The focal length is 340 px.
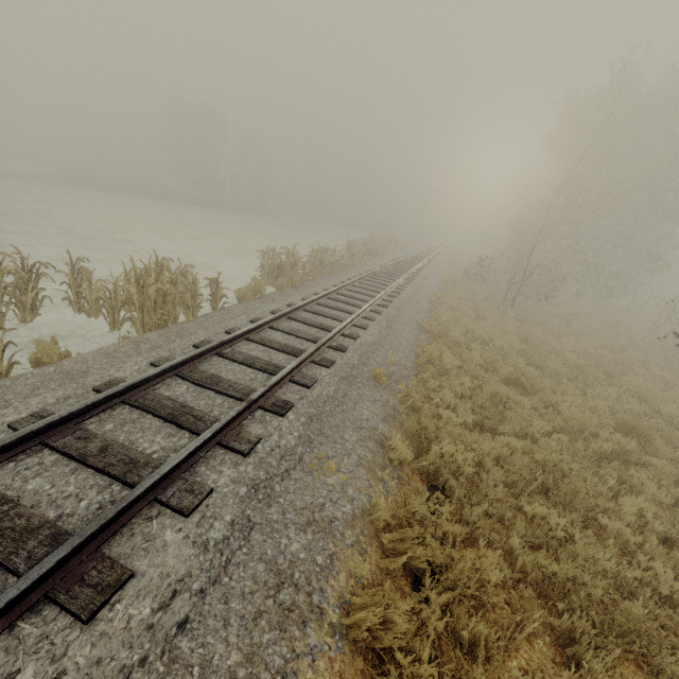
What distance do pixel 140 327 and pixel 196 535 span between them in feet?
20.2

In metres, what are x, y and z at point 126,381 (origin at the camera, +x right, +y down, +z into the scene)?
(-3.16, 0.62, 5.05)

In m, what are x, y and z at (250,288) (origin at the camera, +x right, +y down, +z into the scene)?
(-2.90, -1.68, 11.12)

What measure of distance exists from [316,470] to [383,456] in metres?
1.20

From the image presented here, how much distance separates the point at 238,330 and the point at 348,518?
4931mm

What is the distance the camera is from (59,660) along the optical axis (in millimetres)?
2227

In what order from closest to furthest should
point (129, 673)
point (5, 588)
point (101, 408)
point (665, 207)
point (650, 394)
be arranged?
point (129, 673) < point (5, 588) < point (101, 408) < point (650, 394) < point (665, 207)

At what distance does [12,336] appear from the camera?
7352mm

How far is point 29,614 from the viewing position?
241 cm

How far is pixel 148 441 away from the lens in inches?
162

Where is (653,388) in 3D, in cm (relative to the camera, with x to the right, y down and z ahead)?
(966, 152, 1046)

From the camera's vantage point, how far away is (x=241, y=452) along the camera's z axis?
4203mm

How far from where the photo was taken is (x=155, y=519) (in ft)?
10.6

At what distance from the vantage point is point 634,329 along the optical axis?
2144 cm

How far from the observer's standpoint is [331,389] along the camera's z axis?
624 centimetres

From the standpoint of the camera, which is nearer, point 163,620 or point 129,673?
point 129,673

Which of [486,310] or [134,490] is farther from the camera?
[486,310]

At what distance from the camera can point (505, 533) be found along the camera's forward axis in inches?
191

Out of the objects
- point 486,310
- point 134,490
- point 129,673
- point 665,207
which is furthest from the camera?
point 665,207

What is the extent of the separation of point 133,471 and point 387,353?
20.4 feet

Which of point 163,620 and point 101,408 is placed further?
point 101,408

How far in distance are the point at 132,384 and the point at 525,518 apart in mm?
6096
